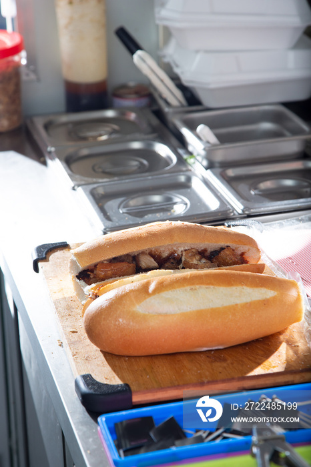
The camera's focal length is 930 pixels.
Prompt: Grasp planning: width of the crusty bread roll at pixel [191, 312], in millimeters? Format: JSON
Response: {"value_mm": 71}

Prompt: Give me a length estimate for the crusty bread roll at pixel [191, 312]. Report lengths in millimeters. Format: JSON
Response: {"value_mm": 201}

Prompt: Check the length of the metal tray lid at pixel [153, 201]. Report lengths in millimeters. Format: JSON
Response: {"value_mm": 179}

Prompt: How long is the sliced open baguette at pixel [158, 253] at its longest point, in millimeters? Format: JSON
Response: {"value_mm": 188}

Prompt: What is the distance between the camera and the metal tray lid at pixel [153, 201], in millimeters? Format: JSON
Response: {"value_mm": 1198}

